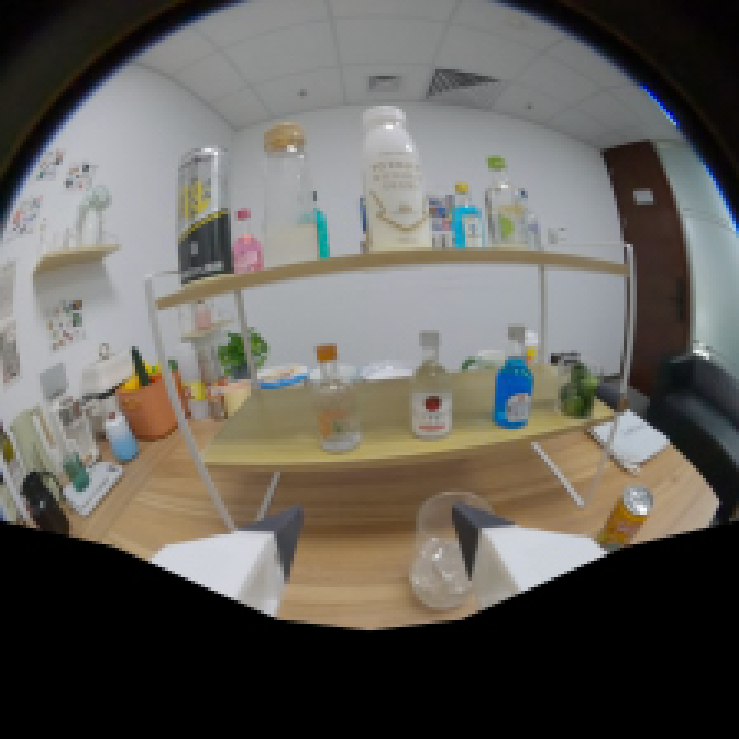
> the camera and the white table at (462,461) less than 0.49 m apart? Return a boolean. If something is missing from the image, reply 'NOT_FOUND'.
NOT_FOUND
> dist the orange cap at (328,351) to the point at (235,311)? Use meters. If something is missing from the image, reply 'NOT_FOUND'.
~1.886 m
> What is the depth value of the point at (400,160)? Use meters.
~0.181 m
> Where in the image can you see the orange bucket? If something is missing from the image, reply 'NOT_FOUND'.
(150,404)
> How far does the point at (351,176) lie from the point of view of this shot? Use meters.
~1.700 m
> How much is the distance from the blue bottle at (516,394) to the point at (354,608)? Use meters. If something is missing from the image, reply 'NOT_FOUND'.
~0.279 m
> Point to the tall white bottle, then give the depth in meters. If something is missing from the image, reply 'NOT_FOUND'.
(390,183), 0.188 m
